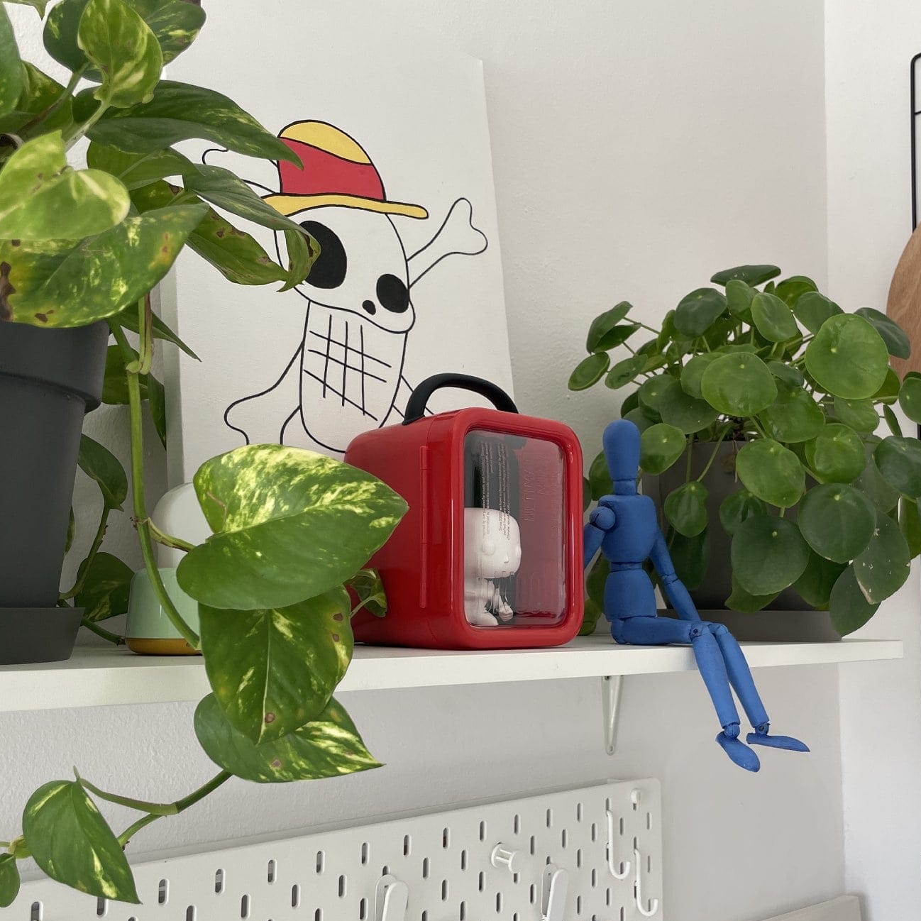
### Tell me how far into the scene point column 326, row 844 sits, measured from the camera.
About 94.1 centimeters.

### Measure the dark green plant pot at column 719, row 560 to the blue wooden mannequin at column 640, row 609, straight line.
About 12.9 centimeters.

### Is the blue wooden mannequin at column 640, row 609 nearer than 200 centimeters to the camera or not? Yes or no?
Yes.

